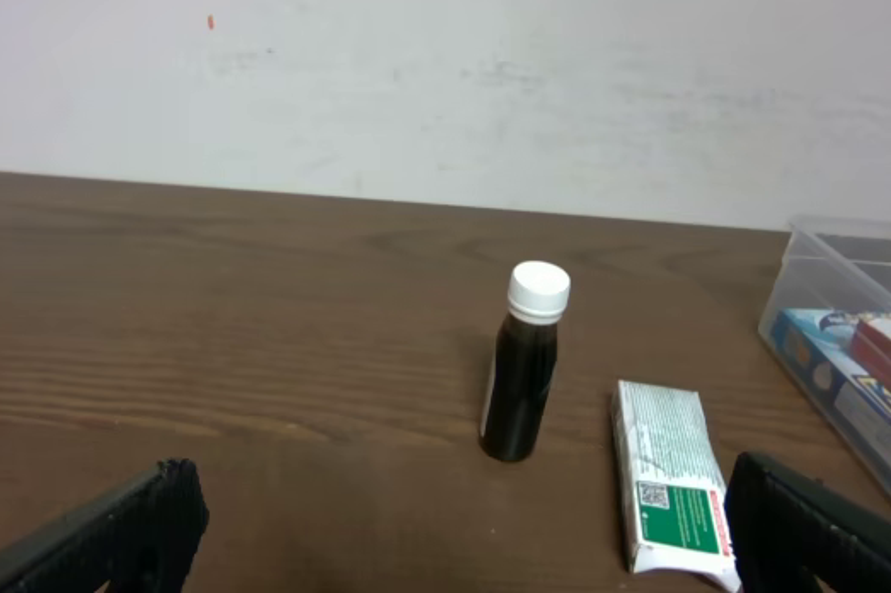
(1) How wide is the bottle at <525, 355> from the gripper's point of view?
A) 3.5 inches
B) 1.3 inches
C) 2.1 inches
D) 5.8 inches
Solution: B
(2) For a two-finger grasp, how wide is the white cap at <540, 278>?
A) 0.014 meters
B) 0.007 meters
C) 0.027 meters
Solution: C
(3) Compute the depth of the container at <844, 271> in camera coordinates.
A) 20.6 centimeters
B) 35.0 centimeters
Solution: B
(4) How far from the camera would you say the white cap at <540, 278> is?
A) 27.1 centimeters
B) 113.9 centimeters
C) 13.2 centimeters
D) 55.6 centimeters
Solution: A
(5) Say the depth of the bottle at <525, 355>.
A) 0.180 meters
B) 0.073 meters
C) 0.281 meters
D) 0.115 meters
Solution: C
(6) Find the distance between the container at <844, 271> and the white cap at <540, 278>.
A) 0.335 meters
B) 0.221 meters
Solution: B
